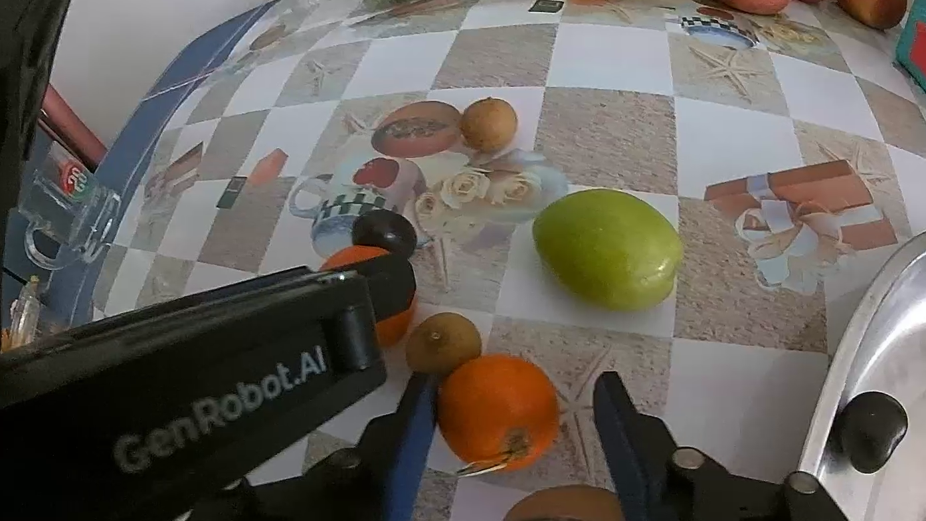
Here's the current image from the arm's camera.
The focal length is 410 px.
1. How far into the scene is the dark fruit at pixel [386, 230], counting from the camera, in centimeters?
Its depth is about 15.5 cm.
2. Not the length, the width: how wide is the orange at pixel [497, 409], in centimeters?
That'd be about 3.5 cm.
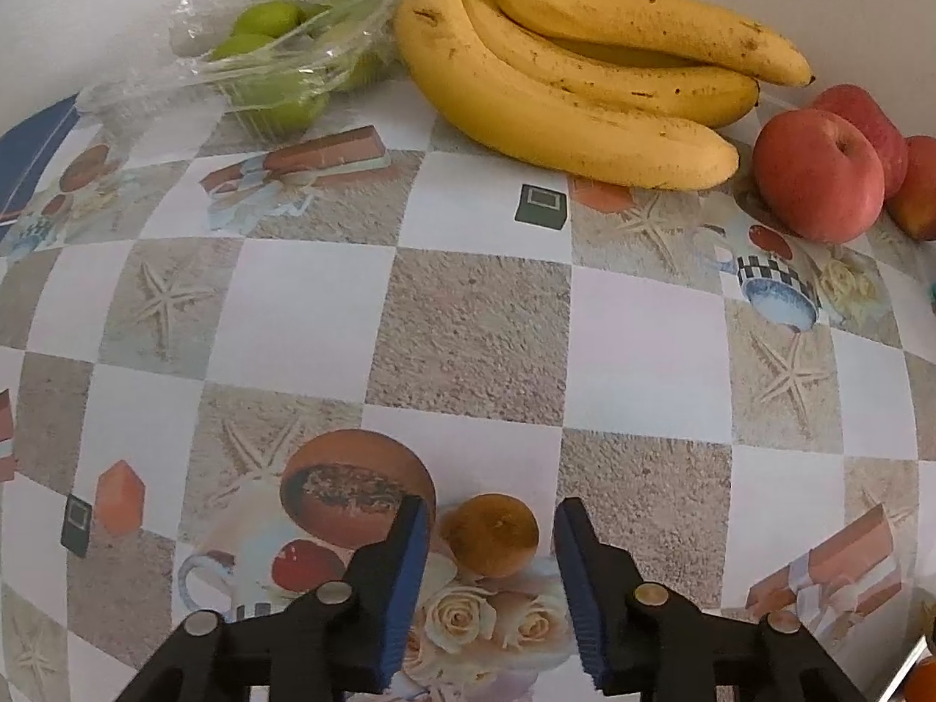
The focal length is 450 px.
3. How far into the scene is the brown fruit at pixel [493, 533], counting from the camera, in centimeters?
Its depth is about 12.1 cm.
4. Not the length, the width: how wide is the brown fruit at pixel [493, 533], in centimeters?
That'd be about 2.6 cm.
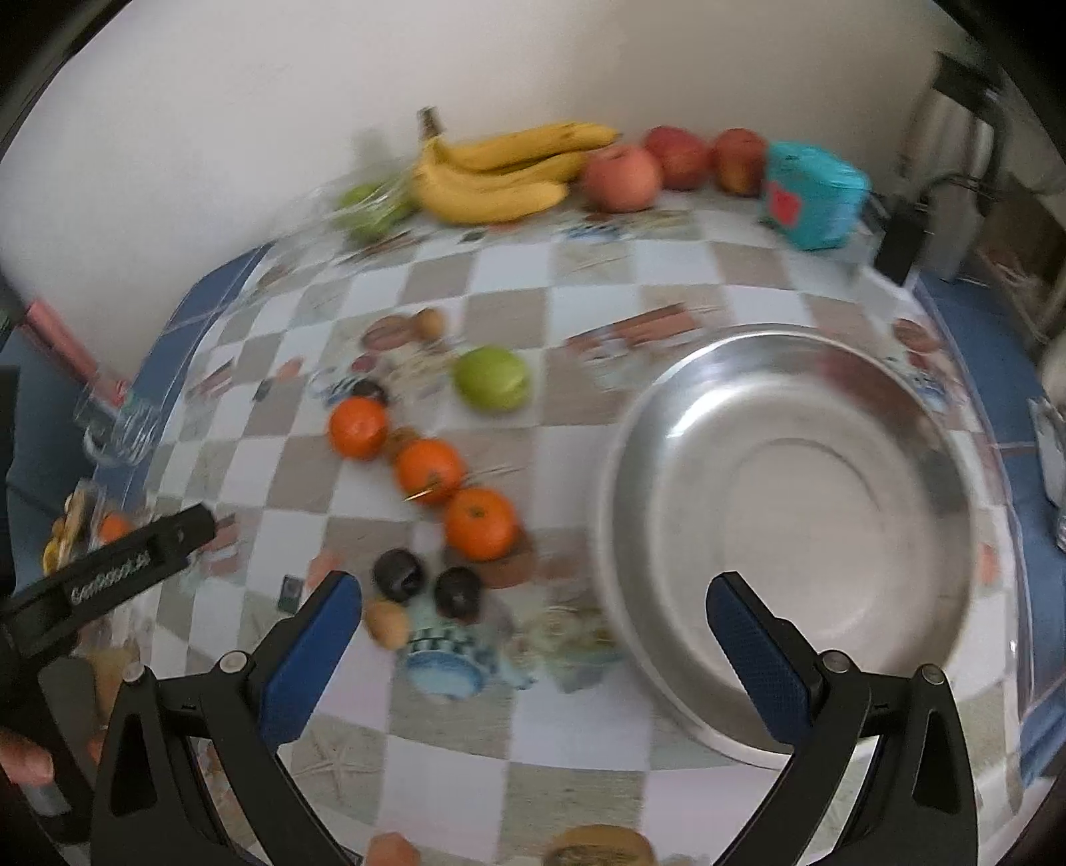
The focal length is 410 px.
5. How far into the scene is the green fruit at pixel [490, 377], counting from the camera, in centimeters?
Its depth is about 22.4 cm.
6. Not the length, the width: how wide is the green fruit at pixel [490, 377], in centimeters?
That'd be about 4.5 cm.
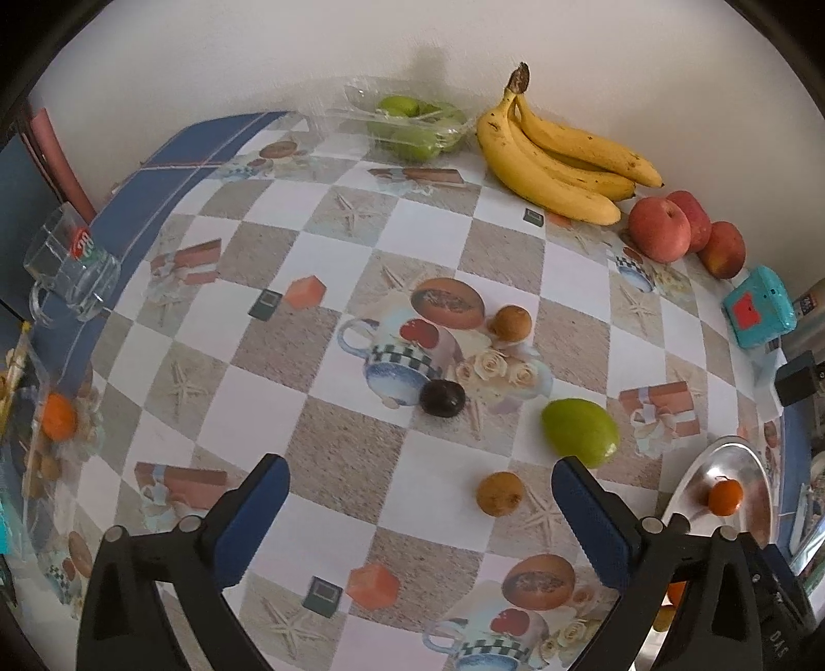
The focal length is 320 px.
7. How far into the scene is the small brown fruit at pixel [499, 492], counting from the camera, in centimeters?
Its depth is about 15.6 cm.
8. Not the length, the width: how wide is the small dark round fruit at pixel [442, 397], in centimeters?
That'd be about 2.6 cm.
